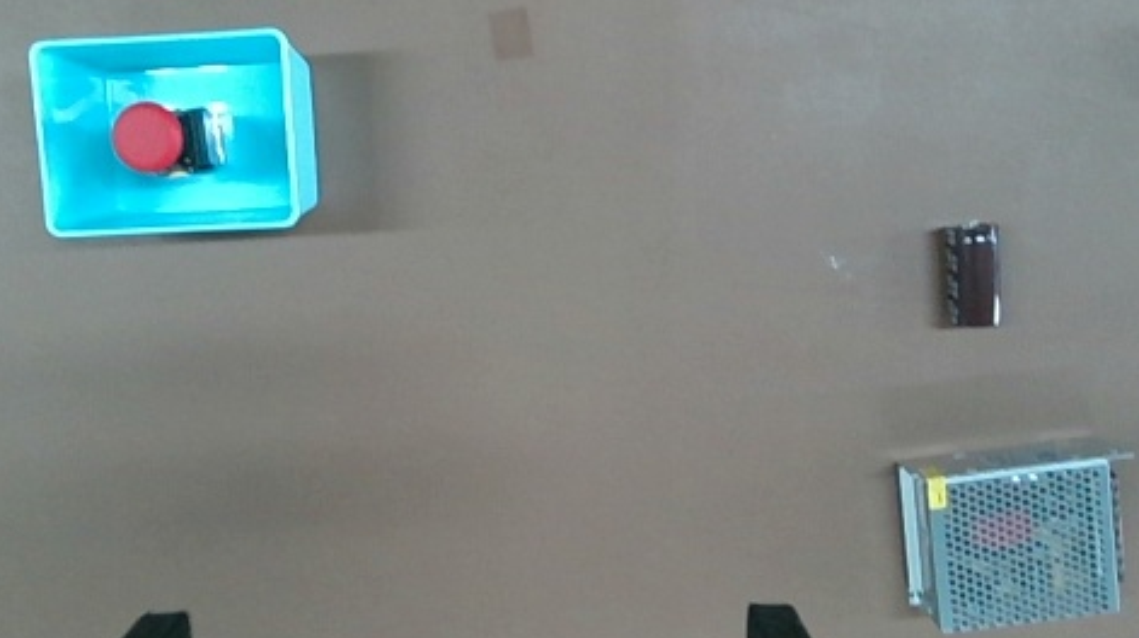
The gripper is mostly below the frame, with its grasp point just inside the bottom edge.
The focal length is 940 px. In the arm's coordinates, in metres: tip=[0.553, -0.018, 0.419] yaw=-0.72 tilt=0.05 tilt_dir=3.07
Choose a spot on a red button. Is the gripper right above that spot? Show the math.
Red button: pixel (148, 131)
Spot straight below the gripper: (548, 293)
Offset right in the picture: about -0.213 m
Offset up in the picture: about 0.103 m
Picture right, in the arm's axes = (cos(yaw), sin(yaw)) = (cos(-0.72), sin(-0.72)) = (0.752, -0.659)
Picture up, in the arm's axes = (-sin(yaw), cos(yaw)) = (0.659, 0.752)
Move = offset right * picture right + offset up * picture up = -0.213 * (0.752, -0.659) + 0.103 * (0.659, 0.752) = (-0.092, 0.218) m
New position = tip + move = (0.553, -0.018) + (-0.092, 0.218) = (0.461, 0.200) m
Distance to move = sqrt((-0.092)^2 + 0.218^2) = 0.237 m
Lined up (within 0.02 m)? 0.237 >= 0.02, so no
